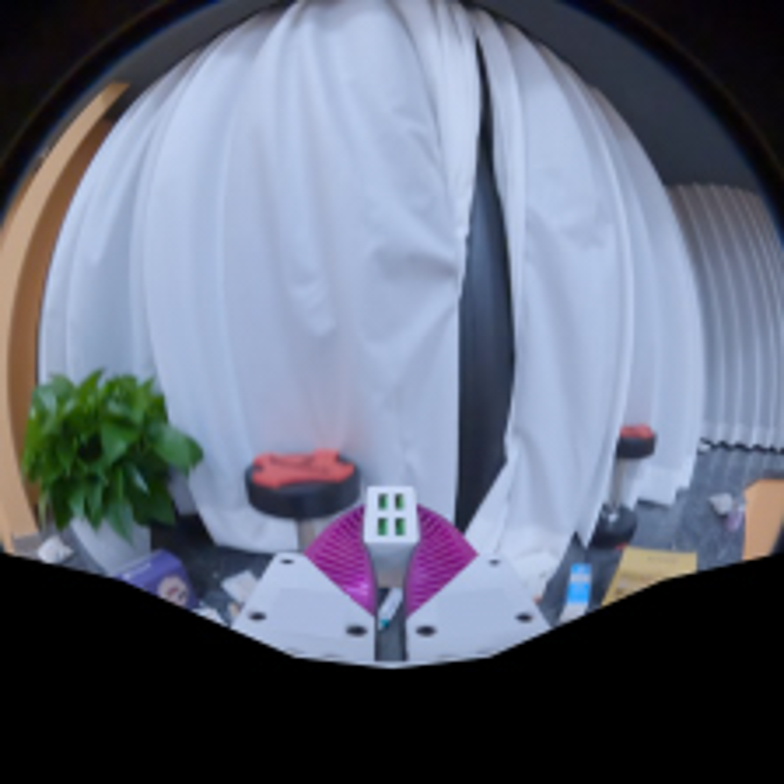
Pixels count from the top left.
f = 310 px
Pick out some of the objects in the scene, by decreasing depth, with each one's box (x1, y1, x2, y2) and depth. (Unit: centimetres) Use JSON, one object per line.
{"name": "black round stool", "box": [592, 427, 654, 550], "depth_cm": 50.9}
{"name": "black round stool", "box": [245, 452, 360, 553], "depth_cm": 34.1}

